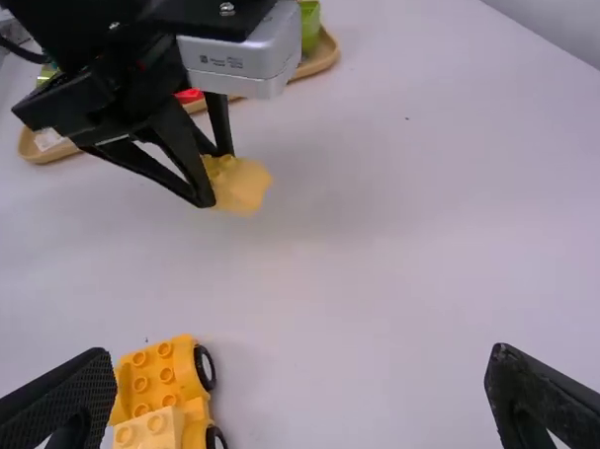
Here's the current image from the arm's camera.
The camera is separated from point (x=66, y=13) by 16 centimetres.
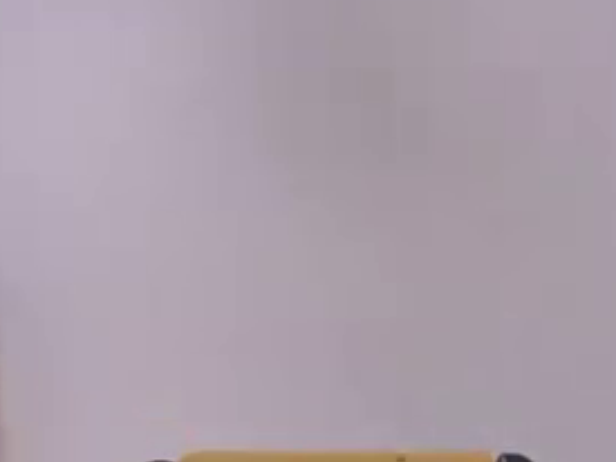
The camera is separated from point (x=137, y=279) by 23 centimetres.
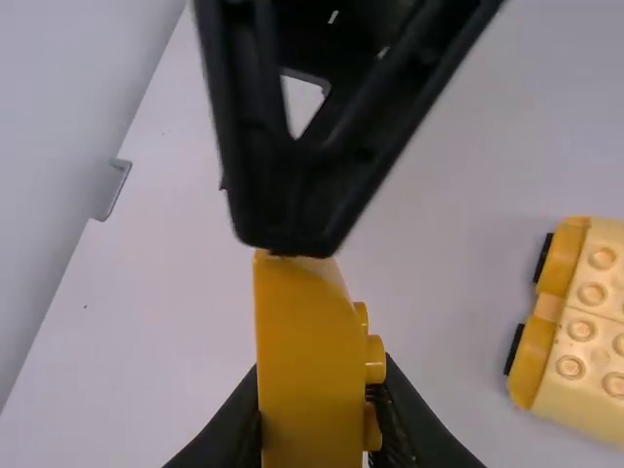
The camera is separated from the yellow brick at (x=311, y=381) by 6 centimetres.
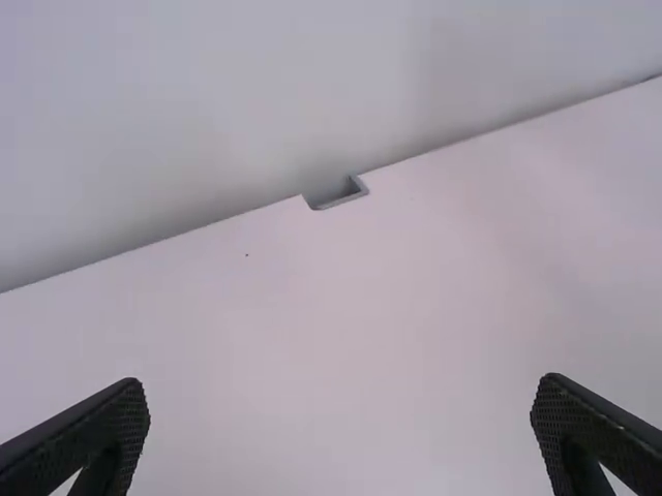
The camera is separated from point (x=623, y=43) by 53 centimetres.
